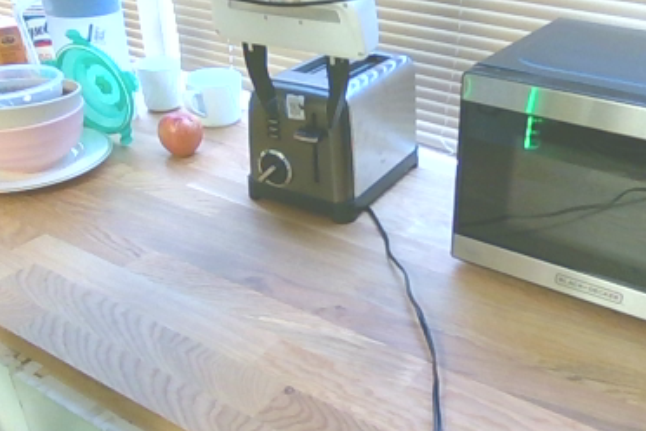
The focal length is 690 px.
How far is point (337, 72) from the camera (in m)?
0.76
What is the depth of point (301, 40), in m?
0.75
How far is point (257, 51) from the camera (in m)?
0.79
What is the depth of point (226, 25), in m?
0.78
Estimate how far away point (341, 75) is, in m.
0.76
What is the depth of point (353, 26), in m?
0.71
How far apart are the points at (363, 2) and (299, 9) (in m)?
0.08
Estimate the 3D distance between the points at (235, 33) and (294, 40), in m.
0.08
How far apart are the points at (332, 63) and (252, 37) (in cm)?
9.9
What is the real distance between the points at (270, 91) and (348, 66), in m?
0.11
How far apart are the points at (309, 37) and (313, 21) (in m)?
0.02
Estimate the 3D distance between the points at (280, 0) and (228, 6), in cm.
7.0
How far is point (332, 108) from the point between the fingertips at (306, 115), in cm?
5.1
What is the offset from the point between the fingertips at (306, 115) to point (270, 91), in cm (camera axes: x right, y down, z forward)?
-4.2, -2.7, -1.2
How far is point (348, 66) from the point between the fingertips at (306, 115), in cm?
9.2
